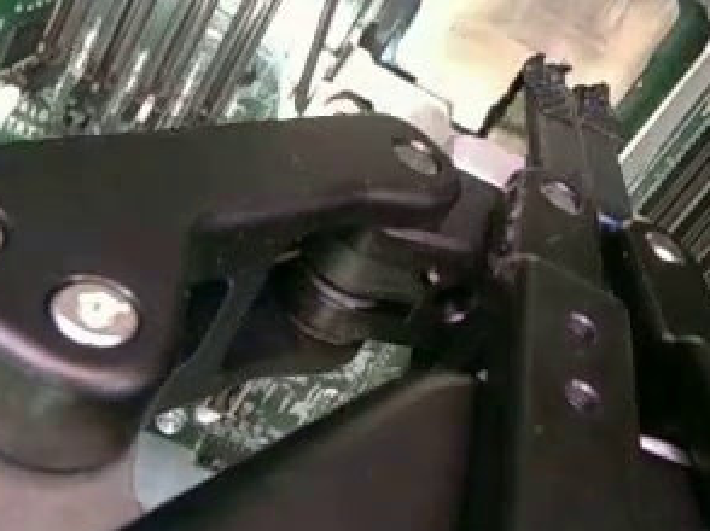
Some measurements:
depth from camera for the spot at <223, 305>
Approx. 9.8 centimeters.
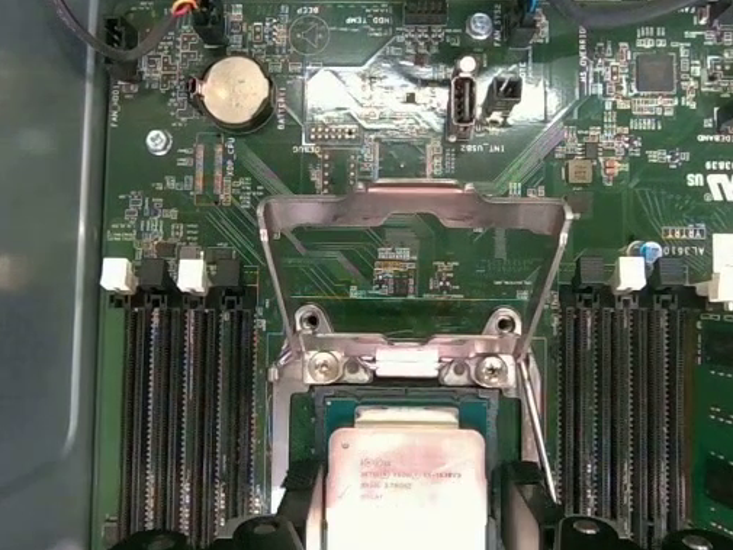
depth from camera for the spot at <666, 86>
Approx. 16.4 centimeters.
